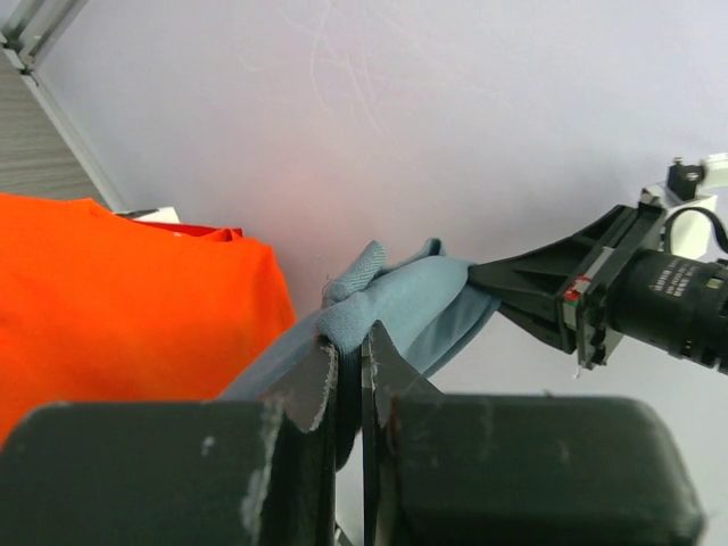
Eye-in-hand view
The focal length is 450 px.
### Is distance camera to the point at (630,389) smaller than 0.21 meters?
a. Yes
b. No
b

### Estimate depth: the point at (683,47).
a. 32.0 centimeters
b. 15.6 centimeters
a

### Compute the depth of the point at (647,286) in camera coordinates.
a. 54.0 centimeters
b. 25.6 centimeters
b

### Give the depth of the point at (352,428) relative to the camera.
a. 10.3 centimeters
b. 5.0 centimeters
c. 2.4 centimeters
a

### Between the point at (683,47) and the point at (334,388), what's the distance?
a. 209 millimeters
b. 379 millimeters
b

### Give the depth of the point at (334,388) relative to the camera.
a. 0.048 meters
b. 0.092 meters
b

